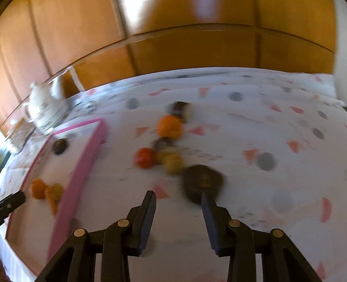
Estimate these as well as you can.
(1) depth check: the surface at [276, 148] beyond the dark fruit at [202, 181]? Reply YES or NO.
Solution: YES
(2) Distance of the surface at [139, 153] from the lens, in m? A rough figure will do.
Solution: 0.20 m
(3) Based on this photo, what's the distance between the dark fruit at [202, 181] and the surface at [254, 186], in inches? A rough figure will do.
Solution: 3 in
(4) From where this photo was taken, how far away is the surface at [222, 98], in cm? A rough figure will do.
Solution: 30 cm
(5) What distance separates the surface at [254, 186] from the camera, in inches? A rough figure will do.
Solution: 6 in
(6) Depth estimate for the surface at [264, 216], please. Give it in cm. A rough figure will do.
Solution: 13 cm
